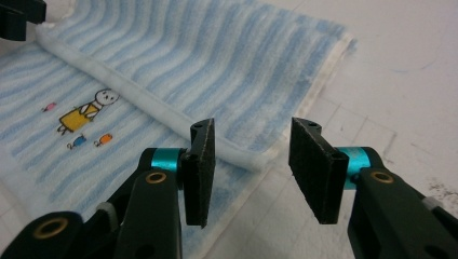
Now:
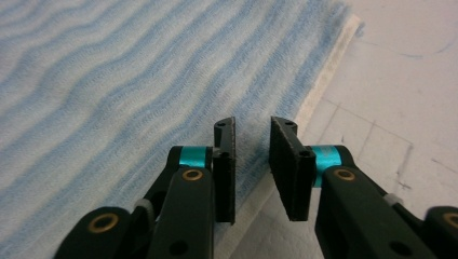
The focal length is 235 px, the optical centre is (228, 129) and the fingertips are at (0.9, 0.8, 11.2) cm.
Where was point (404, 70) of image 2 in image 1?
[392, 81]
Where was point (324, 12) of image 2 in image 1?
[319, 32]
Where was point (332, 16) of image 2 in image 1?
[326, 37]
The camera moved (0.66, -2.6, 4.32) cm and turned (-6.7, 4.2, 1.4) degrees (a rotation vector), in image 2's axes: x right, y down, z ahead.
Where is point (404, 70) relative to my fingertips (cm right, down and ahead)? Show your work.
Match in image 1: (392, 81)
Lens distortion: small
With the camera's turn undone = (392, 81) rotated by (6.7, -4.2, -1.4) degrees = (371, 51)
Shift in x = 371 − 404 = -33 px
Pixels from centre = 371 − 228 = 143 px
Depth = (focal length × move right − pixels from centre × move ahead) / shift = (235 × 0.66 − 143 × 4.32) / (-33) = (155.1 − 617.76) / (-33) = -462.66 / (-33) = 14.0 cm
Right of the camera = (x − centre x) × depth / focal length = (404 − 228) × 14.0 / 235 = 10.5 cm
Down from the camera = (y − centre y) × depth / focal length = (70 − 129) × 14.0 / 235 = -3.5 cm
Offset = (right, down, depth) − fingertips = (10.5, -3.5, 14.0) − (0.9, 0.8, 11.2) = (9.6, -4.3, 2.8) cm
Is that point where the fingertips would close? no
